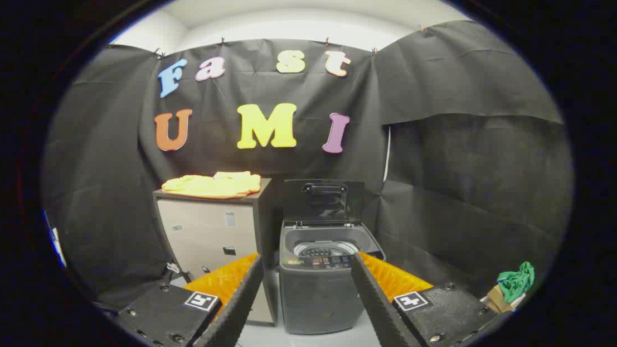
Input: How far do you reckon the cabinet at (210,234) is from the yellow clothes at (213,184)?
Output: 18.8 centimeters
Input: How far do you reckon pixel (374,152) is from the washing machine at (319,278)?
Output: 90.9 centimeters
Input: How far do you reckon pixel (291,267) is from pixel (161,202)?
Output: 50.1 centimeters
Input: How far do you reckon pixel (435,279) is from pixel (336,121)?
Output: 124.4 centimeters
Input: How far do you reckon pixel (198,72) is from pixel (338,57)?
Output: 95.4 centimeters
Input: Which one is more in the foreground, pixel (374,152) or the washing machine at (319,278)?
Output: The washing machine at (319,278)
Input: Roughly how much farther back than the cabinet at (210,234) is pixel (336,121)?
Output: 62.5 centimeters
